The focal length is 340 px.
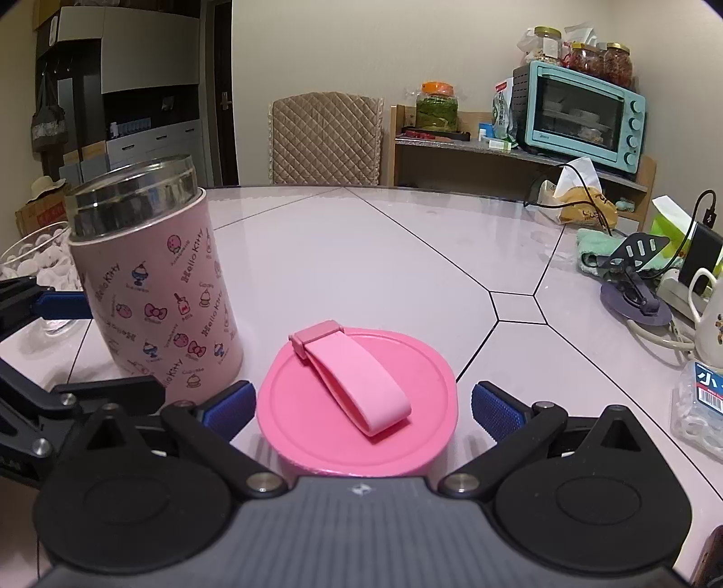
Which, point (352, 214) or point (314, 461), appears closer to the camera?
point (314, 461)

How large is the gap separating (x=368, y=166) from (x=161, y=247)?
3.536ft

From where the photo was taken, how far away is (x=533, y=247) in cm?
35.8

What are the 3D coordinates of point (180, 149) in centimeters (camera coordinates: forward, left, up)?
(225.4, 149.9, 126.5)

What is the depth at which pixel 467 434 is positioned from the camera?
159 mm

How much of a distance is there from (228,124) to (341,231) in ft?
9.458

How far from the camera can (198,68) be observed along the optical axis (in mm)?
2163

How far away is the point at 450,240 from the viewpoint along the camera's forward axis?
14.32 inches

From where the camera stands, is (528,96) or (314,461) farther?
(528,96)

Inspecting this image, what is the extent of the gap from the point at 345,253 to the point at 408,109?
964 millimetres

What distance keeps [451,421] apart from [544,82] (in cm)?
105.3

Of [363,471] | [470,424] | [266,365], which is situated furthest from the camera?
[266,365]

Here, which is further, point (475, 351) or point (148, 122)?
point (148, 122)

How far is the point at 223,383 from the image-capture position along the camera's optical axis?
0.180 metres

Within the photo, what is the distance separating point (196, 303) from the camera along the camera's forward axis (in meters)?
0.150

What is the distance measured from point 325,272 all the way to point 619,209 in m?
1.037

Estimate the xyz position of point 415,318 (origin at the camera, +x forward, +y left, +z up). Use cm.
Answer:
(24.4, -3.7, -1.0)

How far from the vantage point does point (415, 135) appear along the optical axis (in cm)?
86.5

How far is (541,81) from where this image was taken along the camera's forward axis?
0.729 metres

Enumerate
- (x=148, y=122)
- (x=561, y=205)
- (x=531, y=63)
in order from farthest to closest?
(x=148, y=122), (x=531, y=63), (x=561, y=205)

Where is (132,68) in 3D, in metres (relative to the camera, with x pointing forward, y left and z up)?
(1.490, 1.622, 1.653)

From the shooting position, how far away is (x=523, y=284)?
0.288 m

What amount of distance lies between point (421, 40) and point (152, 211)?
1.251 meters
